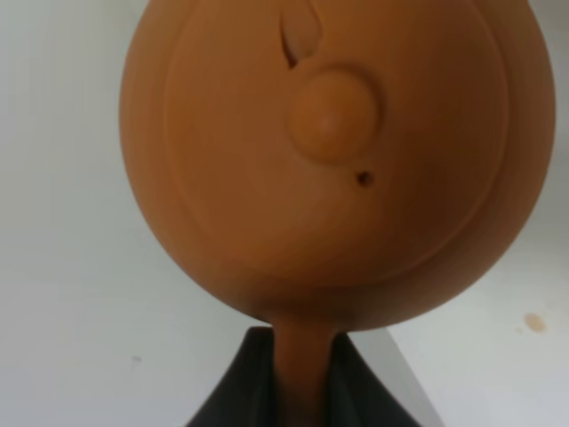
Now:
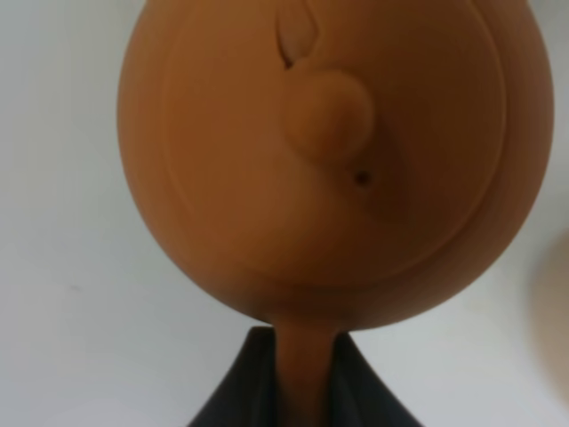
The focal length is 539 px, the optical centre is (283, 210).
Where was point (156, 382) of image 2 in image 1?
out of view
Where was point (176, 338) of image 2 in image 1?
hidden
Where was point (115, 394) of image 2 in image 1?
out of view
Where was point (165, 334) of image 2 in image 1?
hidden
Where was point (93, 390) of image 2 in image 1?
out of view
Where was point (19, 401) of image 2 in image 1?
out of view
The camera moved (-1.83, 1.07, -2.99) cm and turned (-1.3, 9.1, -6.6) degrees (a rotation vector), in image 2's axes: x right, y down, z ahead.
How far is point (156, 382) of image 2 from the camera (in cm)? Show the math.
Match in image 1: out of view, so can't triangulate
Depth ≈ 30.0 cm
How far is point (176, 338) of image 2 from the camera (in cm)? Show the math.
Match in image 1: hidden, so can't triangulate
Depth ≈ 29.9 cm
